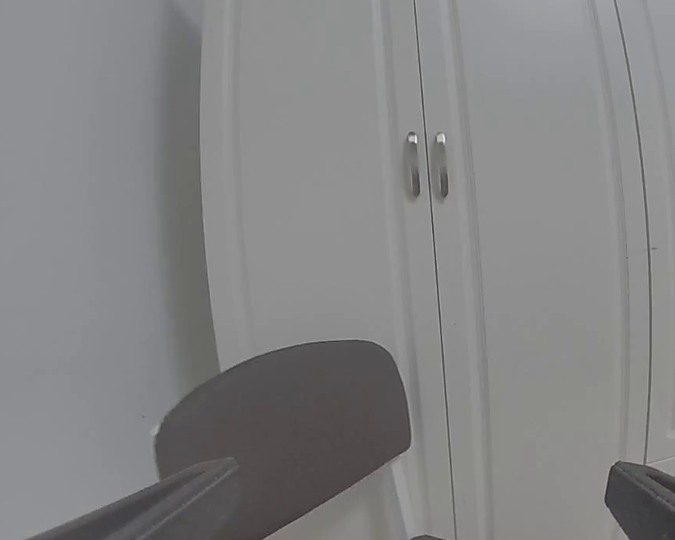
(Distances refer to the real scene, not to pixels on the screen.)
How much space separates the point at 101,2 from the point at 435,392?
1002 mm

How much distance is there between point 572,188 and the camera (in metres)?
0.607

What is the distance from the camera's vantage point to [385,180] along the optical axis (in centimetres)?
65.7

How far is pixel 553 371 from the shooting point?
0.628 meters

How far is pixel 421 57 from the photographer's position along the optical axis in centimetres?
63.6

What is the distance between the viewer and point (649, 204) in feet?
1.911

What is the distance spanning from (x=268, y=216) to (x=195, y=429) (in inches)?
15.23

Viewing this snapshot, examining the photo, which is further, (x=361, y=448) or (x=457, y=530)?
(x=457, y=530)

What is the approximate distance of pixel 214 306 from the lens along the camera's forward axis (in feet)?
2.330

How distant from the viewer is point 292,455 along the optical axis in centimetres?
46.1

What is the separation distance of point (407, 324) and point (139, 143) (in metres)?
0.703

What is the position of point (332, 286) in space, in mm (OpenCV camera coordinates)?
(-9, 27, 679)

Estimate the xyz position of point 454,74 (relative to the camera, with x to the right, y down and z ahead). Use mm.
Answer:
(190, -339, 629)

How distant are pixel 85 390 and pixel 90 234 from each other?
0.275m

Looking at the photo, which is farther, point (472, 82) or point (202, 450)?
point (472, 82)

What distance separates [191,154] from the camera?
3.538 ft

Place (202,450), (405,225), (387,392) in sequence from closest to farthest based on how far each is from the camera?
(202,450) < (387,392) < (405,225)

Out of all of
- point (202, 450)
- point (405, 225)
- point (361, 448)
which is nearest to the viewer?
point (202, 450)

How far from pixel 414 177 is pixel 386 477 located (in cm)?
50.2

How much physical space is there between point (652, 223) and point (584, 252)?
15.4cm

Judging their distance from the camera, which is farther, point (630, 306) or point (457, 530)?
point (457, 530)

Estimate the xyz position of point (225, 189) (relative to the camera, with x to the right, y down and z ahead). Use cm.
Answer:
(-19.7, -13.8, 69.9)

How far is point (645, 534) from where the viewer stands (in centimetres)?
6.1
